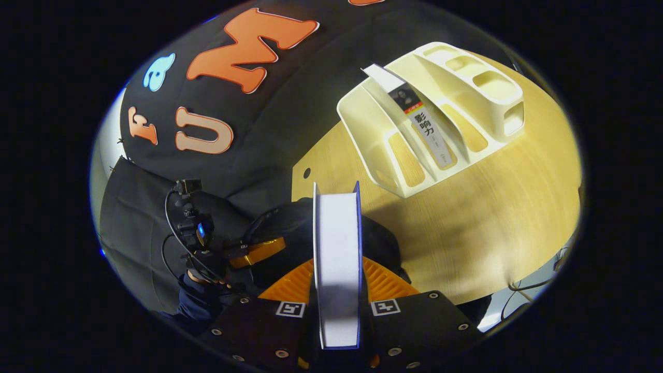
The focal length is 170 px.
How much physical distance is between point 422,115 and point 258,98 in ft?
1.71

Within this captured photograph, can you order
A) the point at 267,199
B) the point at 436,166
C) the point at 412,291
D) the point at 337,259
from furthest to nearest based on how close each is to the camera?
the point at 267,199 → the point at 436,166 → the point at 337,259 → the point at 412,291

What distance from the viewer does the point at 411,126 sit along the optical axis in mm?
378

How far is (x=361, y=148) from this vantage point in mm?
307

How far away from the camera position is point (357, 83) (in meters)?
0.46

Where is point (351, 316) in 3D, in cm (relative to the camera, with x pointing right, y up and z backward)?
(1.5, -11.0, -9.4)

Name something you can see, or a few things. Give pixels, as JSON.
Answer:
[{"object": "schoolbag", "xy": [290, 219]}, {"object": "bookshelf", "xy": [466, 83]}]

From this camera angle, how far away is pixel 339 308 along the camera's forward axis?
0.10 m

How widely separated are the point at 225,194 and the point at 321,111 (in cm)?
92.1

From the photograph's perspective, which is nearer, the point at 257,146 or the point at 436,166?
the point at 436,166

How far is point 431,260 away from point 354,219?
24.4 cm

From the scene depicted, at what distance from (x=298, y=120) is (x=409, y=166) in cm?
47.3

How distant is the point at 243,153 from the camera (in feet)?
2.30

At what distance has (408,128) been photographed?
384mm

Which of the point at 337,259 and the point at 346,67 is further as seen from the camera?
the point at 346,67

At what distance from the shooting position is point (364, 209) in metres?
0.43

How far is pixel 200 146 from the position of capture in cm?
56.6

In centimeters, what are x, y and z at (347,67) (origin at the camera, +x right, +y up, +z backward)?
(4.6, 45.5, -39.0)
